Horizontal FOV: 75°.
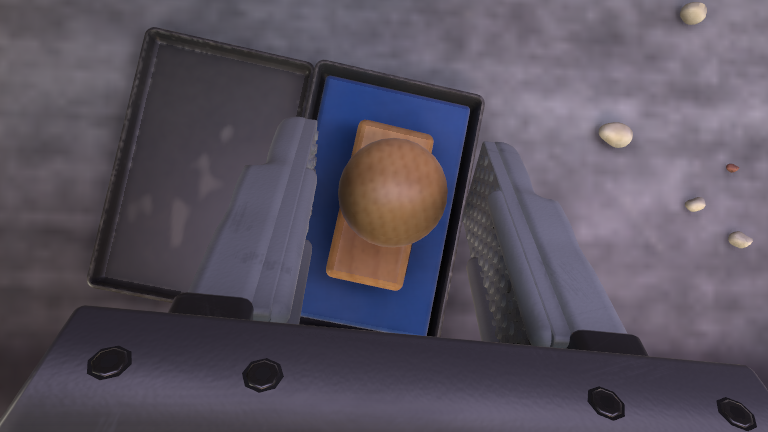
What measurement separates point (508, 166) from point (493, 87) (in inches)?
4.15

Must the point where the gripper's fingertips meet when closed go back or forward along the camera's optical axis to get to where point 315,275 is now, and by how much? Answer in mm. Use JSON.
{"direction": "forward", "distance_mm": 50}

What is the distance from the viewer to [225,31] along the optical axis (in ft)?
0.718

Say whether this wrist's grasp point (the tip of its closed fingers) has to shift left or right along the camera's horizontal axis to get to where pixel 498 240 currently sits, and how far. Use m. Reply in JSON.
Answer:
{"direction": "right", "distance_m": 0.023}

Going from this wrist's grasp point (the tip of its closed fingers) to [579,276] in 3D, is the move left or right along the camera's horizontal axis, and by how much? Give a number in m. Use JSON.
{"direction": "right", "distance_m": 0.036}

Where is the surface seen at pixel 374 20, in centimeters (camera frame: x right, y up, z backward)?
(-0.4, 8.8, -22.5)

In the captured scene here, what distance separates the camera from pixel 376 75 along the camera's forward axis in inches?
8.18

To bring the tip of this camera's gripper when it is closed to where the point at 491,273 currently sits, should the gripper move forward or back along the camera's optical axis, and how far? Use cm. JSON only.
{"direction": "back", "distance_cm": 2.9}

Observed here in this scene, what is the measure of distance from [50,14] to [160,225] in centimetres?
10.2

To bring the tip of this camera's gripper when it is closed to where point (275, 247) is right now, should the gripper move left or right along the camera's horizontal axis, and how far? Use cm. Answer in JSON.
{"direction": "left", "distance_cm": 2.4}

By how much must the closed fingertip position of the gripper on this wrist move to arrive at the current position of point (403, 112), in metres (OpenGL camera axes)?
(0.005, 0.029, -0.056)

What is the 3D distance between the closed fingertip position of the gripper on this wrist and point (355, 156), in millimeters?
18

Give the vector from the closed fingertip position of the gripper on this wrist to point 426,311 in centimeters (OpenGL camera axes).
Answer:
(1.4, -5.3, -5.3)

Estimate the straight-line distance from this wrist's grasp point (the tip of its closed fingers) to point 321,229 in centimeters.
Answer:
6.2

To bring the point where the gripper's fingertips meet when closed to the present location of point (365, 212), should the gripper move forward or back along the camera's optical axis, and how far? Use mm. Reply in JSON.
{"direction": "back", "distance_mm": 19}

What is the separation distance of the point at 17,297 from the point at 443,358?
213 mm

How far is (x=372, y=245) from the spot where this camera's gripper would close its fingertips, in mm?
44

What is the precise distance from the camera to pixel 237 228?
0.318ft

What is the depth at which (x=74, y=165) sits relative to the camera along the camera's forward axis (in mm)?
211

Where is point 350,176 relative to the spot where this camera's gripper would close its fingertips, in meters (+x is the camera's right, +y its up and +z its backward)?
(-0.012, -0.003, 0.017)
